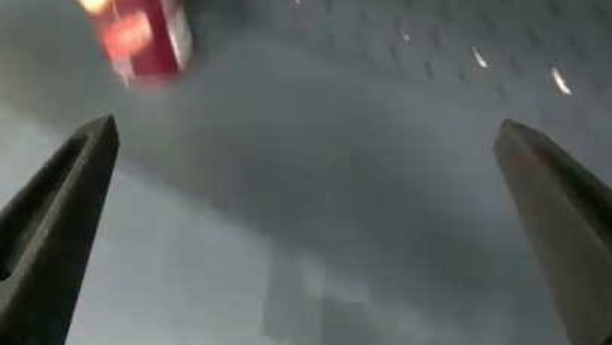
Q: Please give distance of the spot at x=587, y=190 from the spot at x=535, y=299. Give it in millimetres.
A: ~220 mm.
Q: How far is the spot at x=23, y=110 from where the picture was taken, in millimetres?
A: ~368 mm.
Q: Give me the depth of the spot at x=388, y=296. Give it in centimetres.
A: ~29.7 cm.
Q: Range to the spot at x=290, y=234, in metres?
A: ~0.318 m.
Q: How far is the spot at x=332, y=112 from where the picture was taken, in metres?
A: ~0.365 m.
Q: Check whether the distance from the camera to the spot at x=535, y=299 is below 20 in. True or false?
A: True.
